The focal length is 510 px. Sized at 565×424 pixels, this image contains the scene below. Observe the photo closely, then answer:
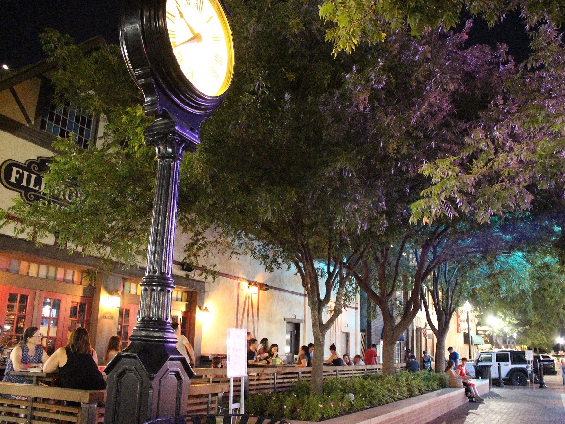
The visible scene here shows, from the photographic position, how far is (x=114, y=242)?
10.4 m

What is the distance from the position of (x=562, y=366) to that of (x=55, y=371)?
24.2 m

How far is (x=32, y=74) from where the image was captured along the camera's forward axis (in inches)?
478

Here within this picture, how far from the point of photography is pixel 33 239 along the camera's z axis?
10593 mm

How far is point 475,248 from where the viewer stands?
15745 millimetres

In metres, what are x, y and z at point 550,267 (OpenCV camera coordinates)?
(9.45, 1.97, 17.83)

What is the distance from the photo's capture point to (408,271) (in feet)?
66.8

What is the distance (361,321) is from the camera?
29905 millimetres

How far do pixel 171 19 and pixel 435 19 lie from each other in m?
2.92

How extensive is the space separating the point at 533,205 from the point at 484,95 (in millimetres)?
3745

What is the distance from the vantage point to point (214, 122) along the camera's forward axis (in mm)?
9029

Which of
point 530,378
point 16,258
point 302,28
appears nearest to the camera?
point 302,28

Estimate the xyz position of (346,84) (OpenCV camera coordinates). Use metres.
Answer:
(1.09, -2.18, 8.70)

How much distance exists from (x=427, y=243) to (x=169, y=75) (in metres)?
12.4

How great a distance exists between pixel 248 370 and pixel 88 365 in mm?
4928

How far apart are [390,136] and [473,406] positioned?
11507 millimetres

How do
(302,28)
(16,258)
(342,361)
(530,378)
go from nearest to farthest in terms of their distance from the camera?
(302,28) → (16,258) → (342,361) → (530,378)

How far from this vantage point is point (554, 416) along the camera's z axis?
13938 mm

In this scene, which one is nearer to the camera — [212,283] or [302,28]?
[302,28]

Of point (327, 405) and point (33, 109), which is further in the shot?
point (33, 109)

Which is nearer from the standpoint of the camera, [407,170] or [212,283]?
[407,170]

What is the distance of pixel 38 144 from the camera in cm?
1196

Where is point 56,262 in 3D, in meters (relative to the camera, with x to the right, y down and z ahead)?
(-5.35, 1.19, 12.22)
